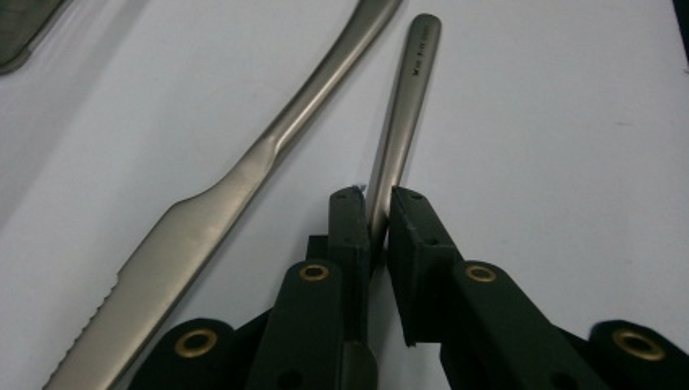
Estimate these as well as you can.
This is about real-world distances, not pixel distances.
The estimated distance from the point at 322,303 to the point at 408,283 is 2.4 centimetres.
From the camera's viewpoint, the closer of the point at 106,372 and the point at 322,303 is the point at 322,303.
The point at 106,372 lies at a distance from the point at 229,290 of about 3.7 centimetres.
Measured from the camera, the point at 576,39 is 15.2 centimetres away.
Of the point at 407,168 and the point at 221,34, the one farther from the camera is the point at 221,34.
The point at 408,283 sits 7.5 centimetres from the camera.
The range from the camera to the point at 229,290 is 10.6 centimetres.
